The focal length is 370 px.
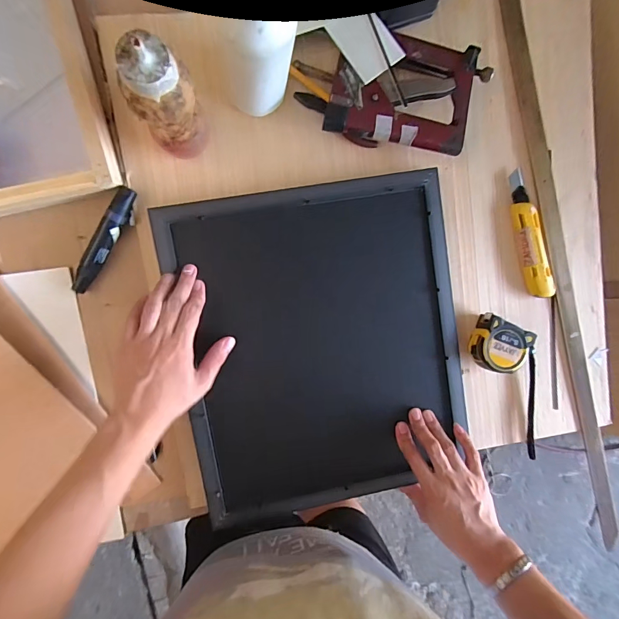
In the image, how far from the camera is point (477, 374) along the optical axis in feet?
1.66

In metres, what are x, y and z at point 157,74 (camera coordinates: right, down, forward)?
(-0.114, -0.176, 0.279)

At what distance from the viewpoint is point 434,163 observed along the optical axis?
47.3cm

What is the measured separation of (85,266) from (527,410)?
596 millimetres

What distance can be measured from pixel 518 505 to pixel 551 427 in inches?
47.15

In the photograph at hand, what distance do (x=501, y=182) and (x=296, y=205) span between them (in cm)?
26.7

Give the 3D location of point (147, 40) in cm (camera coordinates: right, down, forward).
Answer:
(-12.0, -19.9, 27.6)

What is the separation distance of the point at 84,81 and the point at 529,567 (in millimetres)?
697

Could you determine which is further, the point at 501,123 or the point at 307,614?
the point at 501,123

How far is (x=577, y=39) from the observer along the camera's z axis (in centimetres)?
47.5

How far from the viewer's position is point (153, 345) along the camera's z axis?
0.39m

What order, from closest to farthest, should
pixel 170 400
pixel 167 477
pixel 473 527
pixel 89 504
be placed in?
pixel 89 504 < pixel 170 400 < pixel 473 527 < pixel 167 477

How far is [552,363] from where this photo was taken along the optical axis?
1.692 feet

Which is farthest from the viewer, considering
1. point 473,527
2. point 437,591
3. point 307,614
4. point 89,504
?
point 437,591

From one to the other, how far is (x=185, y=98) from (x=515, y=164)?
409 mm

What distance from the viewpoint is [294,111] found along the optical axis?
0.45 metres

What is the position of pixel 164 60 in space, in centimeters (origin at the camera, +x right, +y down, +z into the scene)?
(-10.8, -18.6, 27.8)

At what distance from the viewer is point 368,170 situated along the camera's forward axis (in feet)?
1.53

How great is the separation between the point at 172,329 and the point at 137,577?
1.31 m

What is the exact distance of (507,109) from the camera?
476 millimetres

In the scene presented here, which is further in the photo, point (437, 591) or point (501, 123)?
point (437, 591)

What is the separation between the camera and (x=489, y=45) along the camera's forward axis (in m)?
0.46

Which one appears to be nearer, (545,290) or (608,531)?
(545,290)
